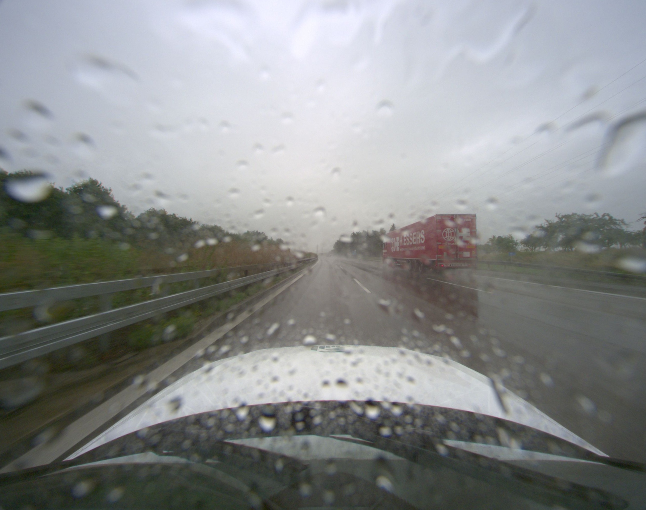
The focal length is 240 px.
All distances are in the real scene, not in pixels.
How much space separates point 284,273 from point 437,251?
1053 cm

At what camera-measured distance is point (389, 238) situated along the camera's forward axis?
28.5 m

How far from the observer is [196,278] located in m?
6.70

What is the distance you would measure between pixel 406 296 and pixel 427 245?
7.50 m

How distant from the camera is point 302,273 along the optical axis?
21.2m

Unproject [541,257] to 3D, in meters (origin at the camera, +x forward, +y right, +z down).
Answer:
(19.71, 17.46, 0.34)

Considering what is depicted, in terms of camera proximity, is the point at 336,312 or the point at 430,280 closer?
the point at 336,312

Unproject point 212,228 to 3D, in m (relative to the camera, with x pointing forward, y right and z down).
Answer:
(61.87, -29.34, -6.25)

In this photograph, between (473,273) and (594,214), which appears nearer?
(473,273)

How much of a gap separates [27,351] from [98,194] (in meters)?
41.4

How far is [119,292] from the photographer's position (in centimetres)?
532

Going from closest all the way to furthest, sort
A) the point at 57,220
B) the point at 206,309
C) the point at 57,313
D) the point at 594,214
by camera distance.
1. the point at 57,313
2. the point at 206,309
3. the point at 57,220
4. the point at 594,214

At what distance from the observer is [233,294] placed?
26.5ft

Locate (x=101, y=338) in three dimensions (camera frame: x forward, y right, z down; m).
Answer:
(3.89, -3.64, 1.35)

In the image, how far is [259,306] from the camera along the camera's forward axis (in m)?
7.33

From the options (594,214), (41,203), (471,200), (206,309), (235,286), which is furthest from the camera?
(594,214)

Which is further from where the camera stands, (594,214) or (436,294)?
(594,214)

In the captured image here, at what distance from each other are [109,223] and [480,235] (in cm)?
4276

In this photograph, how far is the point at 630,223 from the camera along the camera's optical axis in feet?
94.4

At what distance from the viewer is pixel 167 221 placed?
145ft

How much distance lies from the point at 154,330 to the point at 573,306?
9.97 metres

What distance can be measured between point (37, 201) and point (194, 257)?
98.2 ft

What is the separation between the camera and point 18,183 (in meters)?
24.0
